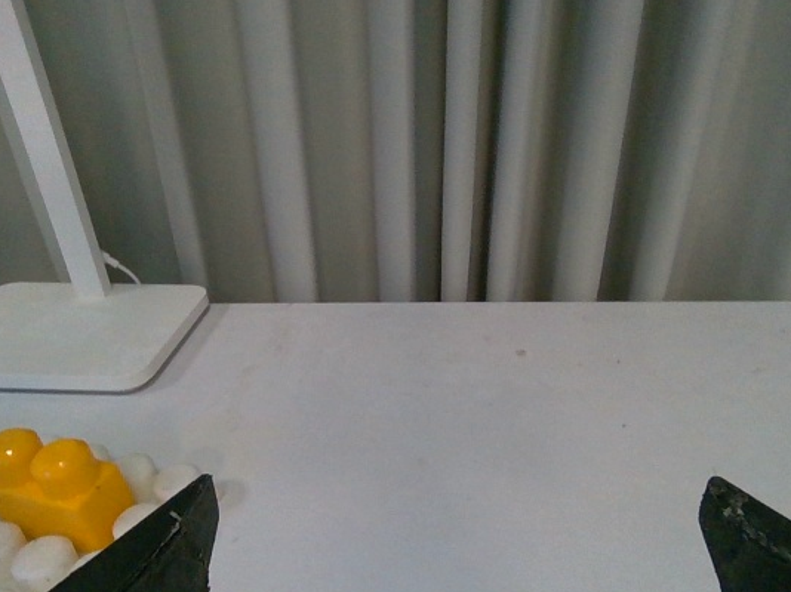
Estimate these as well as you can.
- Is the yellow block leftward or rightward of the gripper?
- Left
